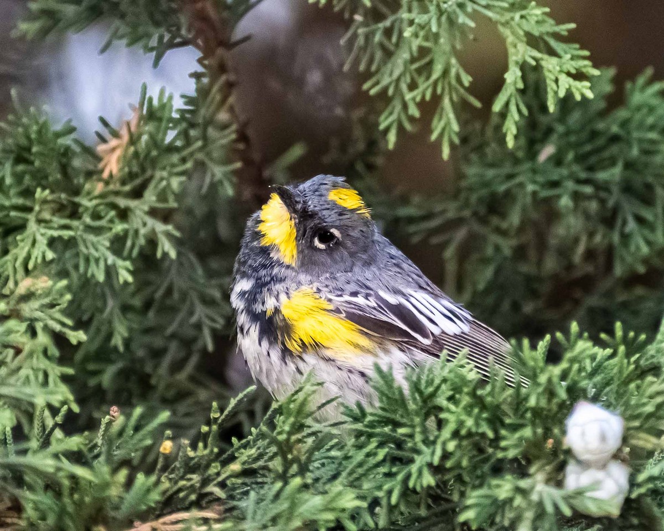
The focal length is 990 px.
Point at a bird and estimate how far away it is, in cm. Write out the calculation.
Location: (342, 300)
Edge pixels: (240, 246), (513, 384)
Size in the image = √((513 - 240)² + (384 - 246)²) = 306 px
Physical size ≈ 8.5 cm
Distance from the camera = focal length × physical size / size in the image = 990 × 8.5 / 306 = 27.5 cm
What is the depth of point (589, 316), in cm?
30.1
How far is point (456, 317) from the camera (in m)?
0.288
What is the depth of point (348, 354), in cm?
25.6
